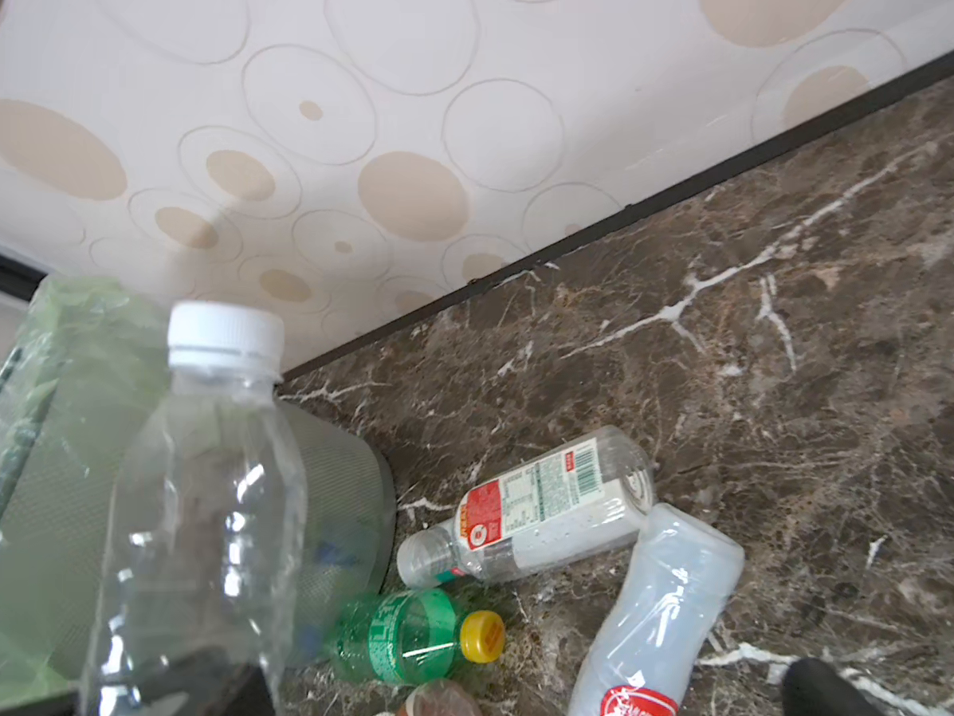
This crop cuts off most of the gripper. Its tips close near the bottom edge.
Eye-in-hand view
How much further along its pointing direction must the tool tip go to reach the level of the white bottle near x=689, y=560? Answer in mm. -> 145 millimetres.
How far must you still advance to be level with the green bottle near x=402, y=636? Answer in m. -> 0.199 metres.
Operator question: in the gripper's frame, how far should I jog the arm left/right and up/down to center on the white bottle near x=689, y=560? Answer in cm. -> 8.3 centimetres right; 10.8 centimetres down.
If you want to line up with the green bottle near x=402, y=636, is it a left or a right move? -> Left.
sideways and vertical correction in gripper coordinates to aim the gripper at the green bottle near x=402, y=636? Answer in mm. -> 87 millimetres left; 226 millimetres down.
